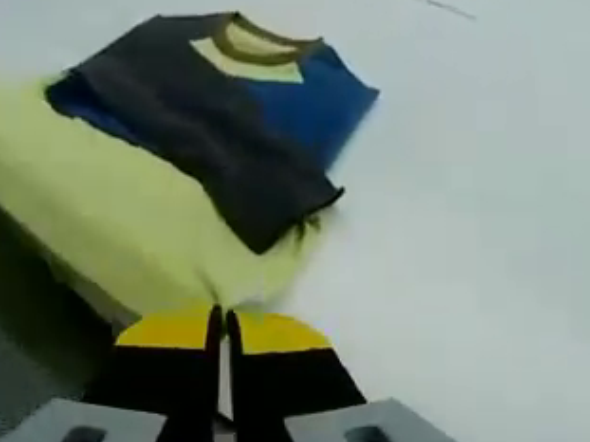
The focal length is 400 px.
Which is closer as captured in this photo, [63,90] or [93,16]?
[63,90]

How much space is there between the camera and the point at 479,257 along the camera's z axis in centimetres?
30.5

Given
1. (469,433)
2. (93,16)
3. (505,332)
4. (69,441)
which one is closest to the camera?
(69,441)

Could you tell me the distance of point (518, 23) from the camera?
1.641 ft

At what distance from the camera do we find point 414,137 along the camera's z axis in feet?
1.21

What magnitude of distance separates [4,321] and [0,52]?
0.42m

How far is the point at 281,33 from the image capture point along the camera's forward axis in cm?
45.1

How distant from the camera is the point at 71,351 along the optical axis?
9.81 inches

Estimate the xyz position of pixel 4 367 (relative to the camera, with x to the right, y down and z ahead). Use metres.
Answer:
(-0.205, 0.125, 0.231)

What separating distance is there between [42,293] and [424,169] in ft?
1.11

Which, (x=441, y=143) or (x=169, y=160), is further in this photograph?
(x=441, y=143)

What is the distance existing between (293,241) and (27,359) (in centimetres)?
22.1

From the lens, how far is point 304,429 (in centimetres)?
7.0

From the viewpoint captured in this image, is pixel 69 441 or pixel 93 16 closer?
pixel 69 441

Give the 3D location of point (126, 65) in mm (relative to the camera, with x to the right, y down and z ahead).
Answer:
(-186, -169, 392)

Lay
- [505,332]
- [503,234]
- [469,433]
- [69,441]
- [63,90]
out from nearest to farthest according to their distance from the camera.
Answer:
[69,441], [469,433], [505,332], [503,234], [63,90]

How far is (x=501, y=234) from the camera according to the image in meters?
0.32

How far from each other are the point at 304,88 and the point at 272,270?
19.5 cm

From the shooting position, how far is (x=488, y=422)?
236 millimetres

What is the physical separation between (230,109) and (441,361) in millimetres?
283

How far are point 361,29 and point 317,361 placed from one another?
0.46 metres

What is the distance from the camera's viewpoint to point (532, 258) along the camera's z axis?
0.30 metres

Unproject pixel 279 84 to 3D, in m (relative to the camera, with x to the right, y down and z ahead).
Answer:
(-0.014, -0.138, 0.391)
